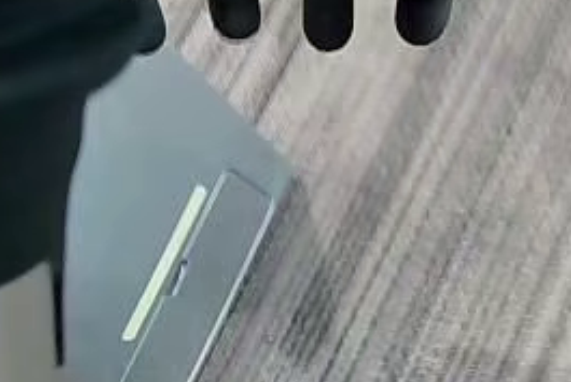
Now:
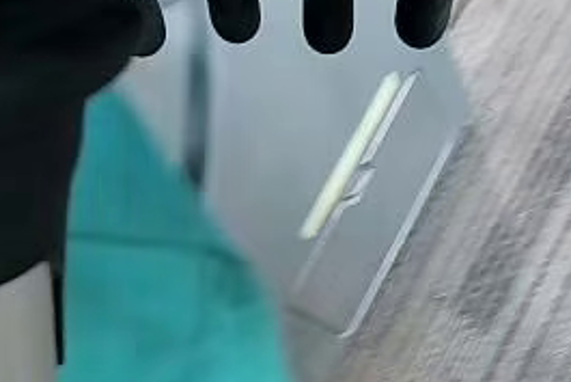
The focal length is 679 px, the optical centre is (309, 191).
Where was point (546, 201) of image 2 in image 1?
[358, 250]
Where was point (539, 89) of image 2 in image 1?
[351, 146]
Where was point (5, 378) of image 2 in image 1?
on the gripper
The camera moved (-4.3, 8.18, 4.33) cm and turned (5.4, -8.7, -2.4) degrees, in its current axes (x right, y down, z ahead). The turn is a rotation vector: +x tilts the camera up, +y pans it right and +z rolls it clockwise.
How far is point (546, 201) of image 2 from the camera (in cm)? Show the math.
In image 1: (358, 250)
Lens distortion: small
Without the rotation = (358, 250) rotated by (-5.4, 8.7, 2.4) degrees = (461, 322)
Disparity in y = 322 - 201 = 121 px
Pixels from centre = 322 - 191 = 131 px
Depth = (focal length * move down - pixels from centre * move ahead) / disparity = (679 * 8.18 - 131 * 4.33) / 121 = (5554.22 - 567.23) / 121 = 4986.99 / 121 = 41.2 cm
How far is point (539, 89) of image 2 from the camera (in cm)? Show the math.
In image 1: (351, 146)
Lens distortion: small
Without the rotation = (351, 146) rotated by (-5.4, 8.7, 2.4) degrees = (457, 214)
Disparity in y = 214 - 89 = 125 px
Pixels from centre = 214 - 191 = 23 px
Depth = (focal length * move down - pixels from centre * move ahead) / disparity = (679 * 8.18 - 23 * 4.33) / 125 = (5554.22 - 99.59) / 125 = 5454.63 / 125 = 43.6 cm
